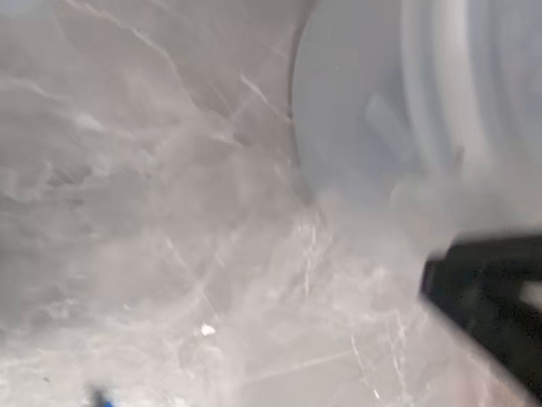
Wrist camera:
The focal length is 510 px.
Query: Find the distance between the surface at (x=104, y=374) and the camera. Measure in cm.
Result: Maybe 17.7 cm.
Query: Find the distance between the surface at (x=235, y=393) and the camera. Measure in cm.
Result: Maybe 20.9 cm.
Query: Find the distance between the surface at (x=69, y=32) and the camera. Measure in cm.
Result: Maybe 18.5 cm.
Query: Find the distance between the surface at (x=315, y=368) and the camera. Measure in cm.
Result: Maybe 23.5 cm.
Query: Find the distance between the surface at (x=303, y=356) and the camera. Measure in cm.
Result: Maybe 23.2 cm.
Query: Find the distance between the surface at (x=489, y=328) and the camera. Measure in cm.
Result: Maybe 14.4 cm.
